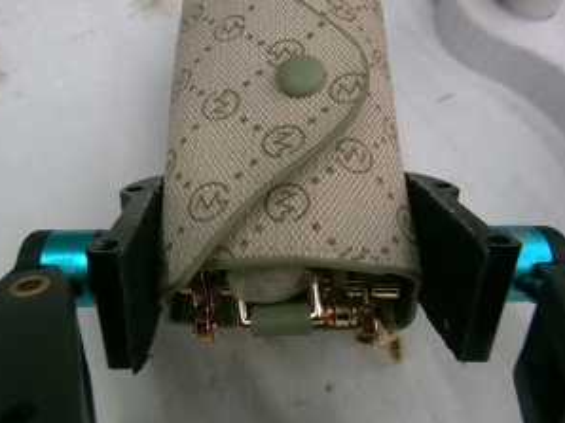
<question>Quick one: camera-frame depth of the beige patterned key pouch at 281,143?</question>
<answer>Estimated at 8.6 cm.</answer>
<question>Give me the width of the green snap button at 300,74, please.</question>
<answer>About 1.1 cm, judging by the image.</answer>
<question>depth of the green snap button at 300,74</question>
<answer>Roughly 8.9 cm from the viewpoint.</answer>
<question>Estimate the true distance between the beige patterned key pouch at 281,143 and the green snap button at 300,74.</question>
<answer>~1.6 cm</answer>
